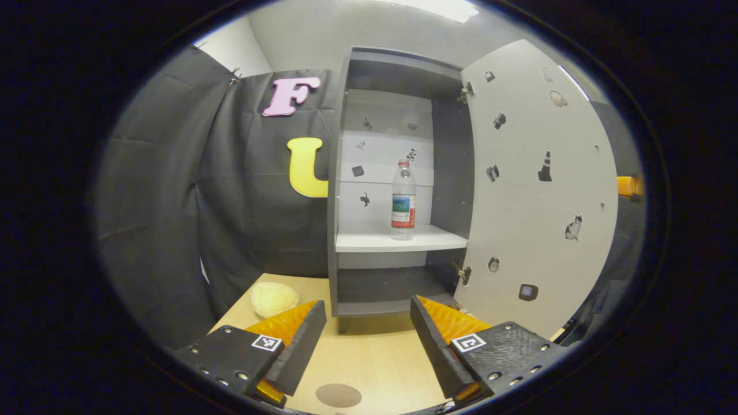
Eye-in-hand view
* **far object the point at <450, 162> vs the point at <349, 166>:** The point at <349, 166>
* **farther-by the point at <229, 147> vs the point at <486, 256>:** 12.5 in
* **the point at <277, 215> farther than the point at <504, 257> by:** 17.7 in
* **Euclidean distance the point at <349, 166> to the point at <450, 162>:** 14.0 in
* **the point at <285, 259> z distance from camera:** 30.6 in
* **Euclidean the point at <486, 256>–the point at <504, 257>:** 2.3 in
